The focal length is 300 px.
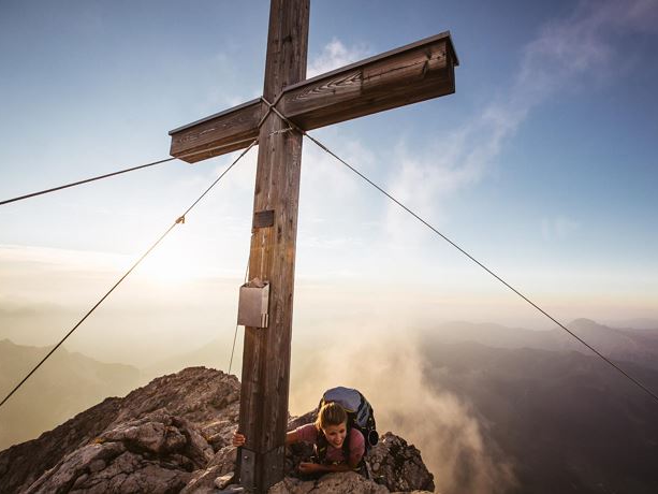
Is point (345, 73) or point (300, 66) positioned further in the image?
point (300, 66)

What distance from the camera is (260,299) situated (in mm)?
2795

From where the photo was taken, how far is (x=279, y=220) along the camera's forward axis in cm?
300

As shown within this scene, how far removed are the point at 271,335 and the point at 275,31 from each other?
11.0 ft

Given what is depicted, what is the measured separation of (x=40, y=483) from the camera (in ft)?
11.5

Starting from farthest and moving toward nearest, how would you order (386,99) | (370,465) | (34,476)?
1. (34,476)
2. (370,465)
3. (386,99)

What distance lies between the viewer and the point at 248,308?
9.32 feet

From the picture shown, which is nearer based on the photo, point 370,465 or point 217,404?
point 370,465

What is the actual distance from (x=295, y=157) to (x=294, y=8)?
70.4 inches

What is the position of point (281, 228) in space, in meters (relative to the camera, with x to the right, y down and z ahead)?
(-0.46, -0.19, 3.00)

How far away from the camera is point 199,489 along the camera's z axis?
9.96 feet

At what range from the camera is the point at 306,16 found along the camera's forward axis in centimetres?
347

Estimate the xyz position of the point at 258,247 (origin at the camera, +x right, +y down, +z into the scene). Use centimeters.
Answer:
(-70, 0, 301)

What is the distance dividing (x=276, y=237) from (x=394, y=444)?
375cm

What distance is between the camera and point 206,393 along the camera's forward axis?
7.18m

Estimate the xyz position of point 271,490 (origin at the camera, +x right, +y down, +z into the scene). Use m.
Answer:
(-0.53, 2.24, 2.78)

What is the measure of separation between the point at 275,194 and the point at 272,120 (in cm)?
85

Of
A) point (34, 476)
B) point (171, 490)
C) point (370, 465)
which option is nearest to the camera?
point (171, 490)

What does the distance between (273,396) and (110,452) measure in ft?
7.64

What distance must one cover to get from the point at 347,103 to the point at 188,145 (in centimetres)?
217

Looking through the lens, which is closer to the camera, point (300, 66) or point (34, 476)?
point (300, 66)

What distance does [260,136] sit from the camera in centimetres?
326

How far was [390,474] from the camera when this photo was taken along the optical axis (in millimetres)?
4029
